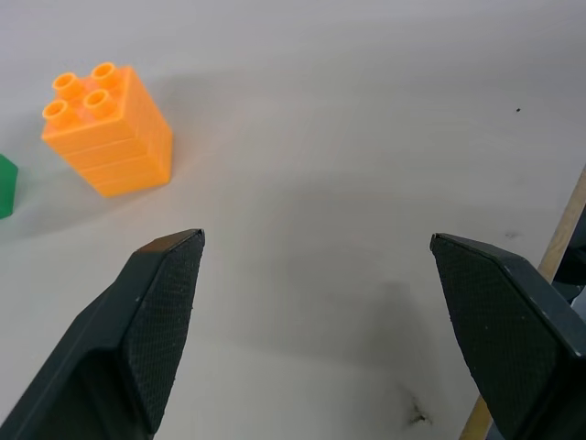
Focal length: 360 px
> What's the camera's distance to the surface at (477, 320)? (in centimetres)
7.8
> camera to the surface at (489, 384) distance pls
(in centimetres)
7.2
> Report the depth value at the surface at (48, 238). (in centimetres)
16.0
> how far the surface at (488, 373) from the surface at (72, 222)
(in centimetres)
16.8
> Quick check: how far is the surface at (148, 110) from the surface at (477, 320)? (in centimetres)
14.8
> Need to know the nearer one: the surface at (148, 110) or the surface at (488, 373).
surface at (488, 373)
